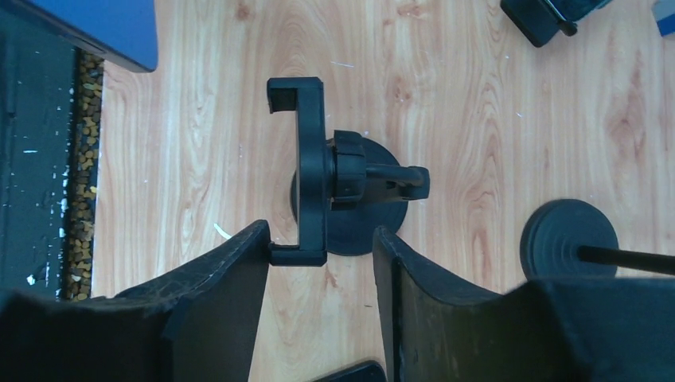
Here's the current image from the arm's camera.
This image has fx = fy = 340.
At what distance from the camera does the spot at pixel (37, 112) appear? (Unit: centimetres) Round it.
Maybe 28 cm.
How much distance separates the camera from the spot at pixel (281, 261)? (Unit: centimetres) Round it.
Roughly 13 cm.
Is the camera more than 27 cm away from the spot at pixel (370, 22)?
yes
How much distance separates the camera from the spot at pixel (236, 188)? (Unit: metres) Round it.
It's 0.31 m away.
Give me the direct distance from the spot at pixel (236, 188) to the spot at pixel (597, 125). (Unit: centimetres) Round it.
Straight line: 41 cm.
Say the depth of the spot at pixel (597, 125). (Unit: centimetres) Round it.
39 cm.
